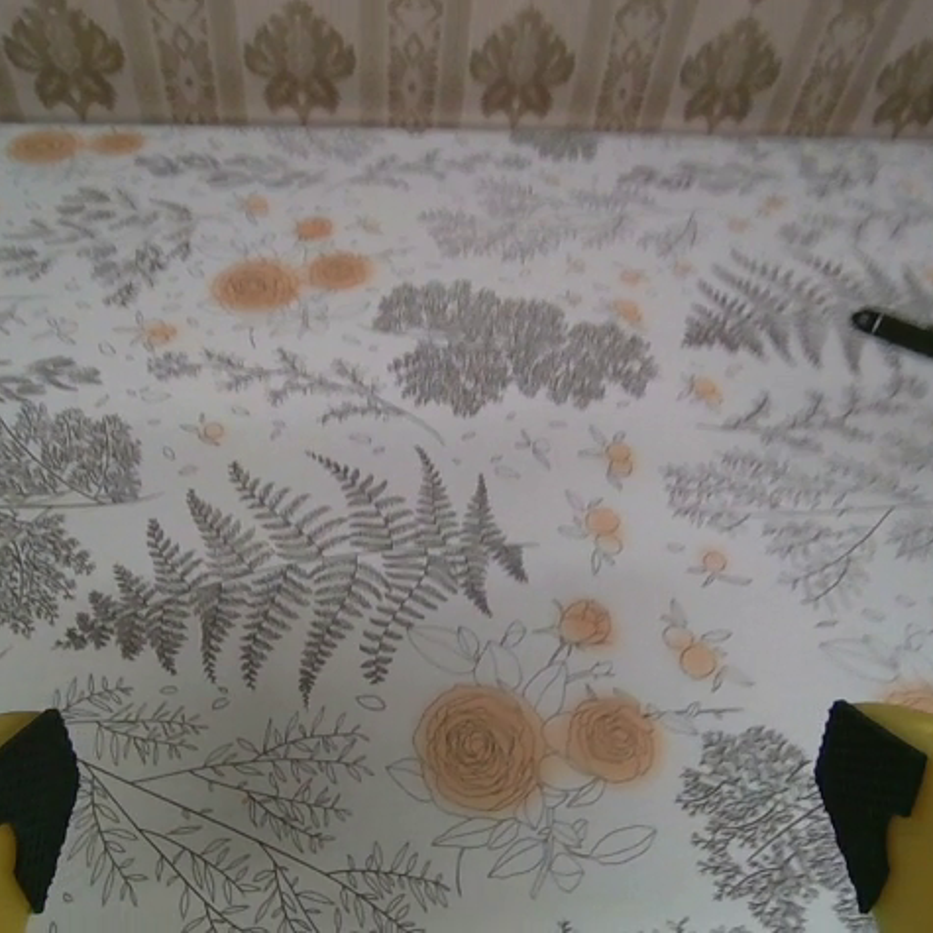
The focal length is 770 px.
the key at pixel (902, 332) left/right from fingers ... right 9 in
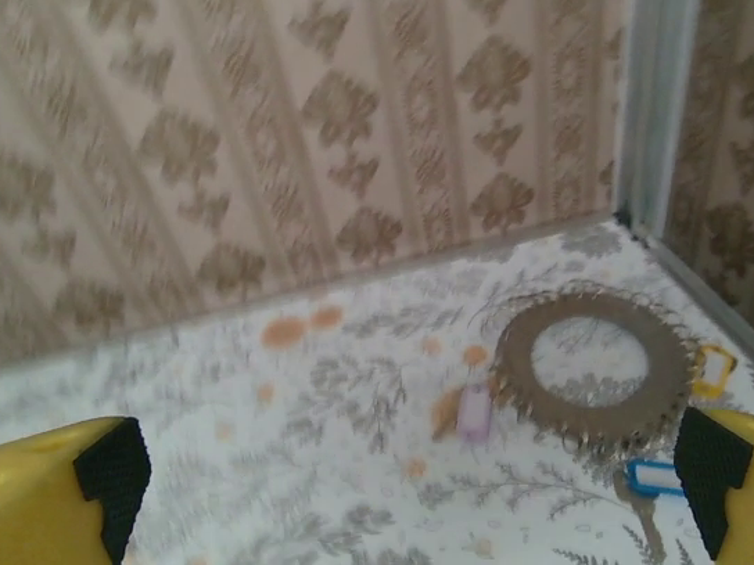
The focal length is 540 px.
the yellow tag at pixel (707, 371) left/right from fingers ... right 9 in
